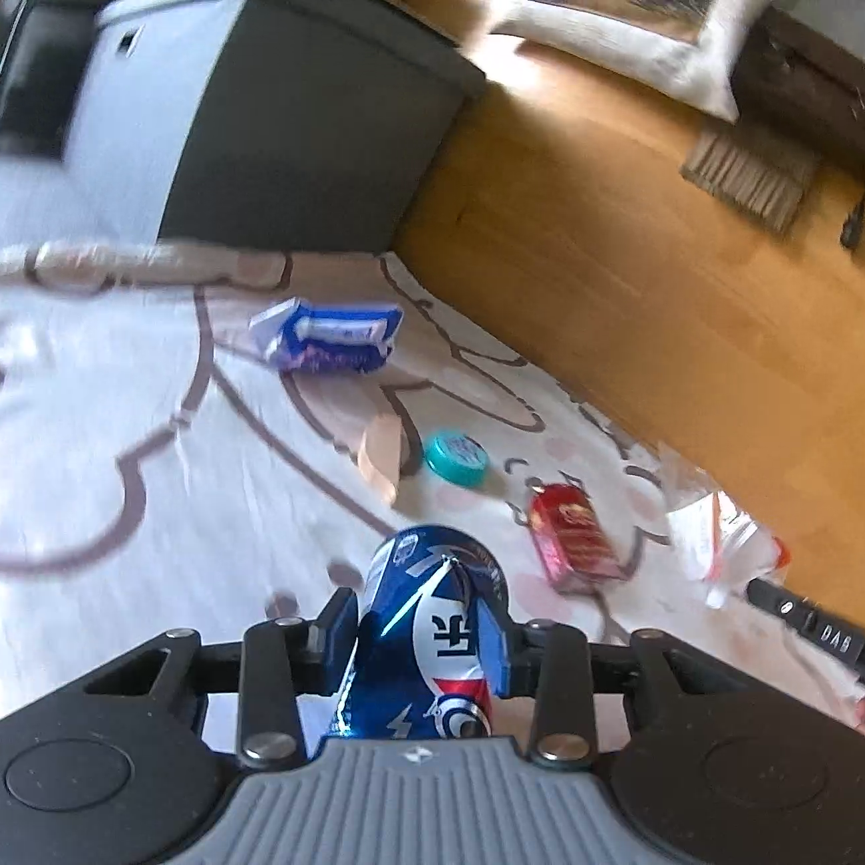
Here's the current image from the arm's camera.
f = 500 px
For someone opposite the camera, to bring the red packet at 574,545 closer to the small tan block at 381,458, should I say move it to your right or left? right
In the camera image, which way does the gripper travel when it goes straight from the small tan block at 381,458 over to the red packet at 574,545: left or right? right
